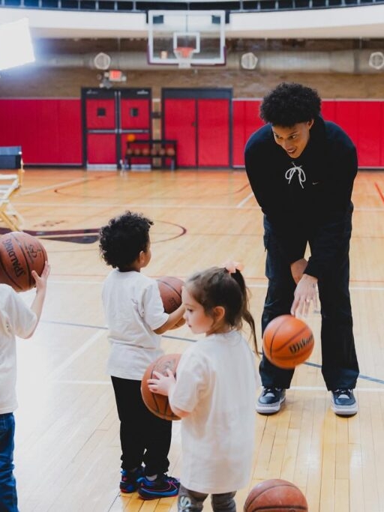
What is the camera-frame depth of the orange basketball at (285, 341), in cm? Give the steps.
Edge pixels: (288, 314), (288, 369)
Physical size across the view ≈ 22.4 cm
Apparent size = 369 - 314 = 55 px
Focal length ≈ 790 px
Distance = focal length * physical size / apparent size = 790 * 22.4 / 55 = 321.7 cm
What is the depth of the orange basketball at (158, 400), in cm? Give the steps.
Edge pixels: (165, 354), (163, 419)
Physical size across the view ≈ 22.2 cm
Apparent size = sqrt((165 - 163)^2 + (419 - 354)^2) = 65 px
Distance = focal length * physical size / apparent size = 790 * 22.2 / 65 = 269.8 cm
